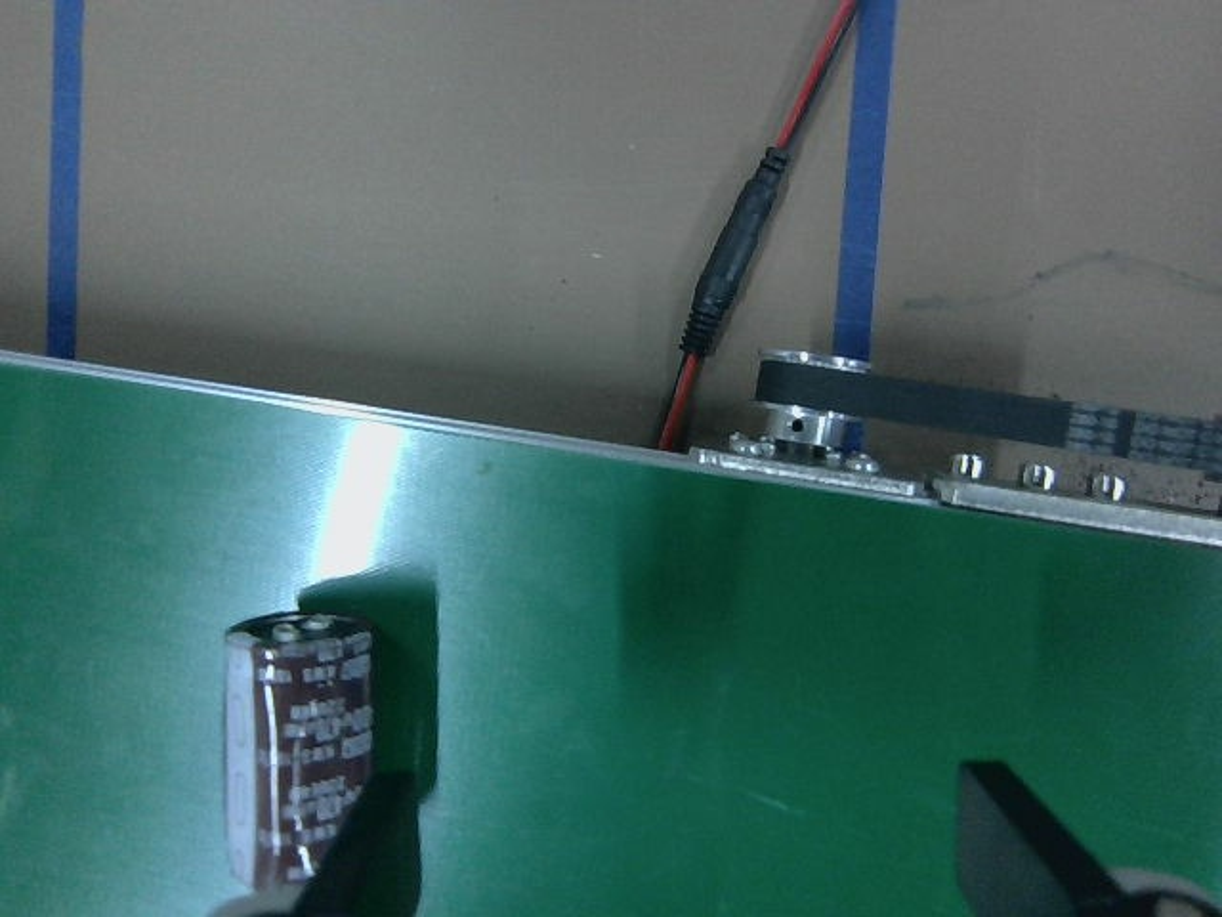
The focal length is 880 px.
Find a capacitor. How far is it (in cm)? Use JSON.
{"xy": [298, 669], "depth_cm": 18.3}
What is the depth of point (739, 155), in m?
0.247
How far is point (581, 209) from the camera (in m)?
0.254
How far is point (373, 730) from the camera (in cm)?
20.0
